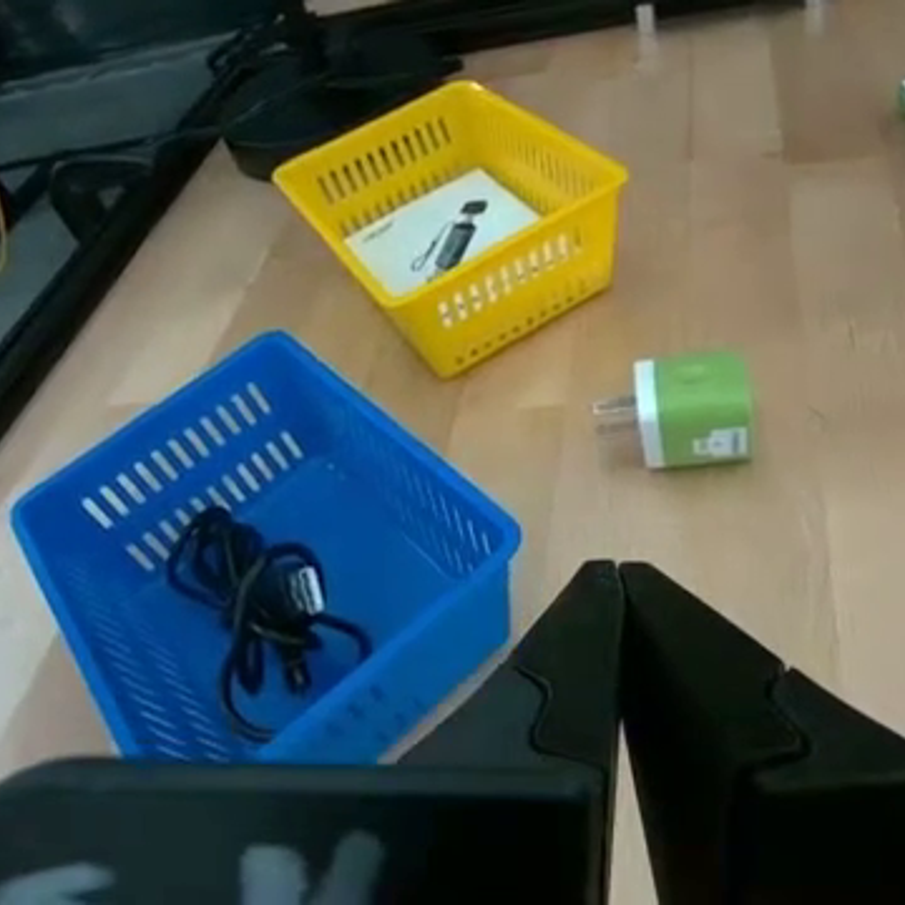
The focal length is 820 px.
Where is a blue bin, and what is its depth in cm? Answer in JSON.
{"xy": [270, 443], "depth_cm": 32.3}
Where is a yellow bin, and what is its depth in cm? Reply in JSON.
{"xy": [458, 129], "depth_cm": 42.5}
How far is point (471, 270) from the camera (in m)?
0.31
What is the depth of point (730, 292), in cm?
35.1
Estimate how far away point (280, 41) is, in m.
0.64
